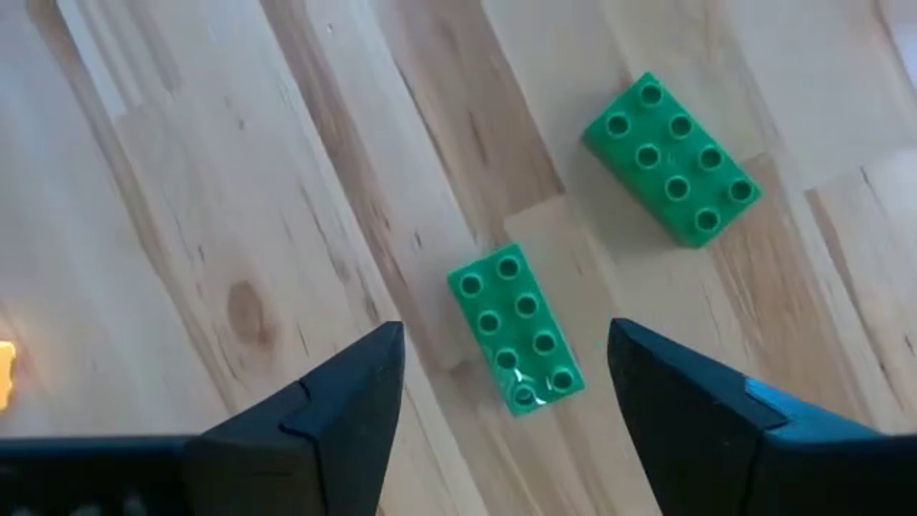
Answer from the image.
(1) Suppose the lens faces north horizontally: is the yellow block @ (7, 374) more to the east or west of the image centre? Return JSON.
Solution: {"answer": "west"}
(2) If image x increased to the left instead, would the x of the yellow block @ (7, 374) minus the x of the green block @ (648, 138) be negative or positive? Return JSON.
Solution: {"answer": "positive"}
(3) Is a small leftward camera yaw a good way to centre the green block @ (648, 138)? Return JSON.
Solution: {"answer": "no"}
